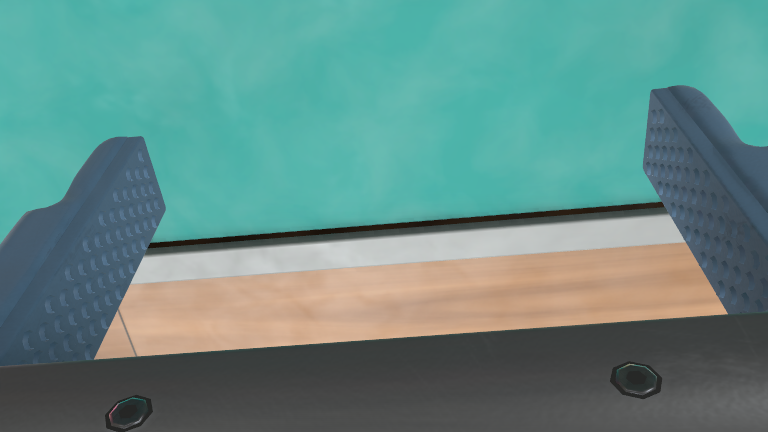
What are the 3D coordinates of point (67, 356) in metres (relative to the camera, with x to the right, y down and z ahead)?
(-0.053, 0.023, 0.121)

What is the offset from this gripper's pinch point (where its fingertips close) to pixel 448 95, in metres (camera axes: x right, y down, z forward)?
(0.031, -0.048, 0.213)

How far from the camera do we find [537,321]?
0.470 metres

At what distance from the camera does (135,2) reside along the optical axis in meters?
0.352

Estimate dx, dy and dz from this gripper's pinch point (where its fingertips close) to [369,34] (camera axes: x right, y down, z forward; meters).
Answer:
(-0.010, -0.076, 0.196)

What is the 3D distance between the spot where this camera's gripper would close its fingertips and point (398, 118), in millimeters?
224

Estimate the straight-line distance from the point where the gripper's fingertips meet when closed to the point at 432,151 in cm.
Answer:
23.3

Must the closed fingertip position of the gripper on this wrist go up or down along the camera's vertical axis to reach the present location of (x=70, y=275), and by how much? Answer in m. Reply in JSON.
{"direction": "down", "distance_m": 0.025}

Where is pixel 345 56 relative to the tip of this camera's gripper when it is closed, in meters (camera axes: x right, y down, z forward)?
(-0.022, -0.066, 0.202)

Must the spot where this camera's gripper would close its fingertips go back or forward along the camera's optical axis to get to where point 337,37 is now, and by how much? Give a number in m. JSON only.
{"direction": "forward", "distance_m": 0.197}

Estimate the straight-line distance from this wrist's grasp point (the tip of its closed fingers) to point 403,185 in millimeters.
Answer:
243

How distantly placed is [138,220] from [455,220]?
0.291m

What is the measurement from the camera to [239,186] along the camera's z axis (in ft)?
1.338

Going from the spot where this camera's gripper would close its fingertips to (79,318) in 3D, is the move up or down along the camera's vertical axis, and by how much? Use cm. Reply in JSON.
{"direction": "down", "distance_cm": 3.2}

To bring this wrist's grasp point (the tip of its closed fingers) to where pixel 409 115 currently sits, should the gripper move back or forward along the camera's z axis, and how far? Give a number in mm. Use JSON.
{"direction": "forward", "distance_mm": 219}

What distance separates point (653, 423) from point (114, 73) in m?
0.359

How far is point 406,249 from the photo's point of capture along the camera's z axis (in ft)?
1.373

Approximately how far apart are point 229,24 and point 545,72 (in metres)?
0.160

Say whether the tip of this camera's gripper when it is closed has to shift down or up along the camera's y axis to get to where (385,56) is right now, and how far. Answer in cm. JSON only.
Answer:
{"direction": "up", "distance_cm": 6.6}

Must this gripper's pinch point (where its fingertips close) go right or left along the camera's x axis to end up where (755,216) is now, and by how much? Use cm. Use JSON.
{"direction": "right", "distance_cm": 5.5}
